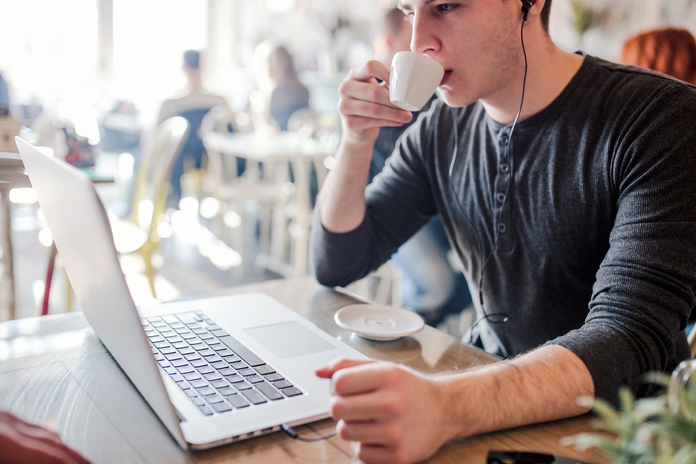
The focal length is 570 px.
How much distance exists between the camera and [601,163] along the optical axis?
921 millimetres

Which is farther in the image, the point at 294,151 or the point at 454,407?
the point at 294,151

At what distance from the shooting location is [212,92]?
4.62 metres

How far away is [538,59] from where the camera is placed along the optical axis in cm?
103

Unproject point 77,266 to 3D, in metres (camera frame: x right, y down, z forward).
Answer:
(-0.32, 0.04, 0.69)

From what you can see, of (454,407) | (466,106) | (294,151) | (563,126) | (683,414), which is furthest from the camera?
(294,151)

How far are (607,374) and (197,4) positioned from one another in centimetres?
827

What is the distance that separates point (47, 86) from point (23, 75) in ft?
0.91

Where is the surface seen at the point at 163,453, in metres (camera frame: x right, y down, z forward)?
(-0.17, 0.20, 0.52)

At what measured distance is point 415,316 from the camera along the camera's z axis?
0.90 metres

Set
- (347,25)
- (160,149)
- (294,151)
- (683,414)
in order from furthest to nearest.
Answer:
(347,25) → (294,151) → (160,149) → (683,414)

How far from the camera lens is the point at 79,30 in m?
6.95

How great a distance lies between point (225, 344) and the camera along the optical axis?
0.75m

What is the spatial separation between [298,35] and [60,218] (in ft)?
21.5

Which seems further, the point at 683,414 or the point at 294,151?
the point at 294,151

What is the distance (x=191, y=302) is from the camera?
916 millimetres

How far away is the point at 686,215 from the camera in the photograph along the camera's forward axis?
768 mm

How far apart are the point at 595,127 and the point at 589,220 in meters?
0.15

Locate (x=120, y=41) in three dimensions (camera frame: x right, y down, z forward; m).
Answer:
(-2.87, -2.41, 7.24)

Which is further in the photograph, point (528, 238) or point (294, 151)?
point (294, 151)

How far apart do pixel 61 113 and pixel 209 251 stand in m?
3.00

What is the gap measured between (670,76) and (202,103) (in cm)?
392

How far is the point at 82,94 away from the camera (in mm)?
7145
